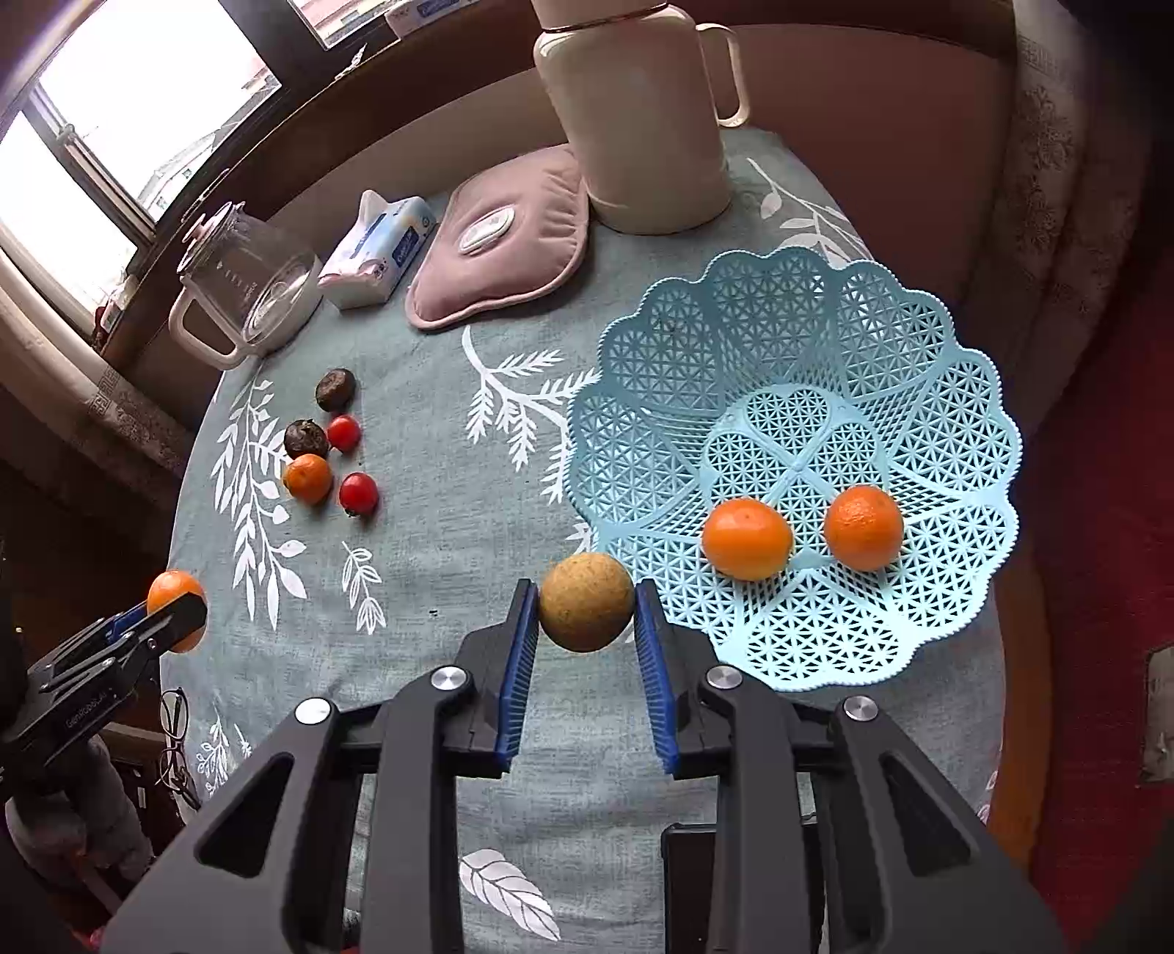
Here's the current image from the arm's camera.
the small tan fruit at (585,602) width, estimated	1.0 inches
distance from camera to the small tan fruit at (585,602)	4.4 inches
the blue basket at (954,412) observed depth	6.6 inches
